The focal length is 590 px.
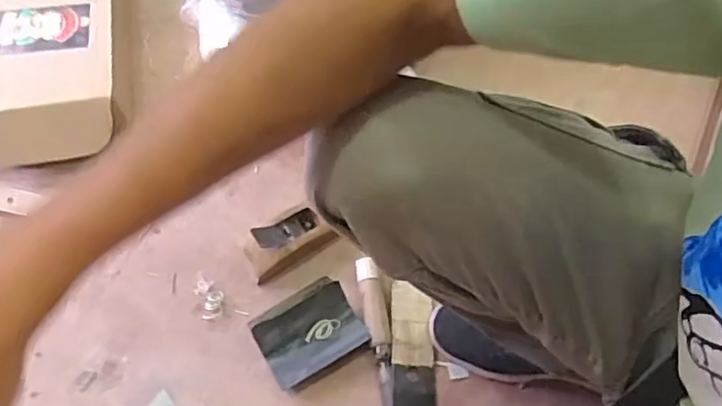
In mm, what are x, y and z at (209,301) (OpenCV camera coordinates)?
(-181, 118, 714)

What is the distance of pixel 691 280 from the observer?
323mm

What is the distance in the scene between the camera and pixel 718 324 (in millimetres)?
298

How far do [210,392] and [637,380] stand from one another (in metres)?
0.45

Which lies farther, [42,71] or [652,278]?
[42,71]

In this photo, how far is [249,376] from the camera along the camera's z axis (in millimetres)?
679

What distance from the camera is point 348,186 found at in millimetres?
332

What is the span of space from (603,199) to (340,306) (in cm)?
41.2

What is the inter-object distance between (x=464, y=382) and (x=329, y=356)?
0.525ft

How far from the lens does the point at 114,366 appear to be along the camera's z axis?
696mm

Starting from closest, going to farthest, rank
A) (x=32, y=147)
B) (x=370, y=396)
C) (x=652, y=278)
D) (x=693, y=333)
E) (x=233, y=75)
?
(x=233, y=75)
(x=693, y=333)
(x=652, y=278)
(x=370, y=396)
(x=32, y=147)

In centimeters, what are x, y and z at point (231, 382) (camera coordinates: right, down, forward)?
(-14.6, 20.3, 67.3)

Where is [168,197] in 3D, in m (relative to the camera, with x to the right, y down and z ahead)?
(-0.091, -0.003, 0.285)

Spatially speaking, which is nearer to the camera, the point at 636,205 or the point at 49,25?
the point at 636,205

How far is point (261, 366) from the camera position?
2.248 ft

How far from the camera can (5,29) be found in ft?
2.67

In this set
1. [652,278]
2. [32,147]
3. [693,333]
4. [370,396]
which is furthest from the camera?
[32,147]

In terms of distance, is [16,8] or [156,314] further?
[16,8]

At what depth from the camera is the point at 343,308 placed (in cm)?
72.1

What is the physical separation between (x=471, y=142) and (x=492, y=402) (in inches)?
17.03

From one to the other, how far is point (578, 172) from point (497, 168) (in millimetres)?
62

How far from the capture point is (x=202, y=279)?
2.398 feet

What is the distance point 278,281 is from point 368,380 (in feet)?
0.53
